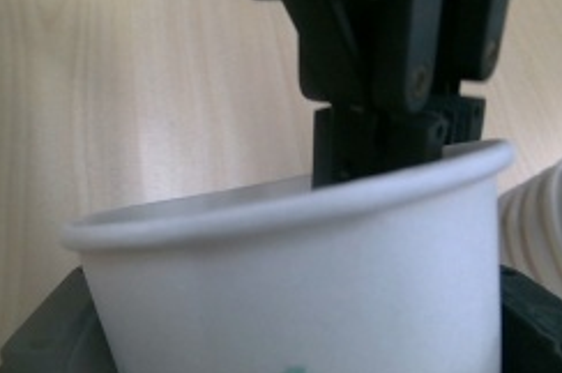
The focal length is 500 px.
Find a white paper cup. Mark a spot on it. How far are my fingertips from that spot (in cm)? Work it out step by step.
Where the fingertips would meet: at (287, 286), depth ≈ 11.2 cm
White paper cup: at (298, 305), depth ≈ 5.7 cm
Ahead = object depth - fingertip depth = 5.7 - 11.2 = -5.5 cm
Right of the fingertips ≈ -0.3 cm
Down from the fingertips ≈ -0.1 cm
Distance = √(ahead² + right² + down²) = √((-5.5)² + (-0.3)² + (-0.1)²) = 5.5 cm
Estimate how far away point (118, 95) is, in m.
0.225
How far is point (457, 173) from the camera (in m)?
0.056
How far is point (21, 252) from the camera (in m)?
0.183
